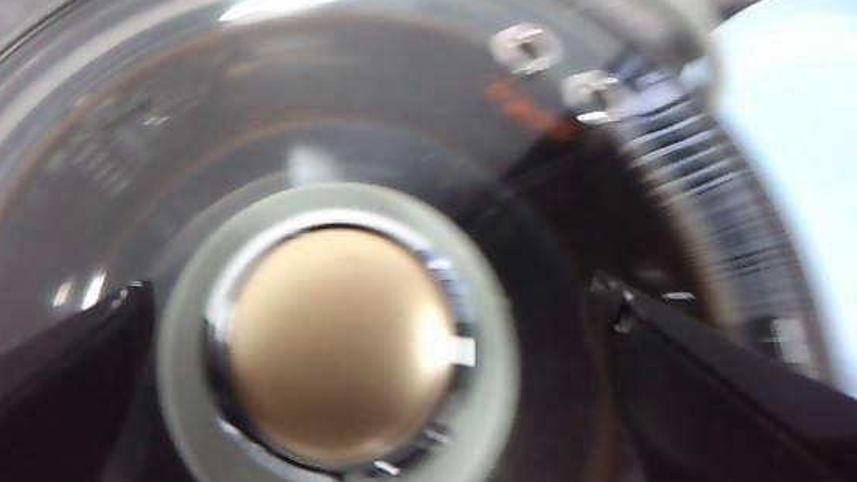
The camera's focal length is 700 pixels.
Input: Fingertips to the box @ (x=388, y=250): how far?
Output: I don't see the box anywhere in the frame.
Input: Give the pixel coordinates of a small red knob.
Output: There isn't a small red knob in this view.
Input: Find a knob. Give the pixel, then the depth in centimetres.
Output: (x=336, y=344), 12.5 cm
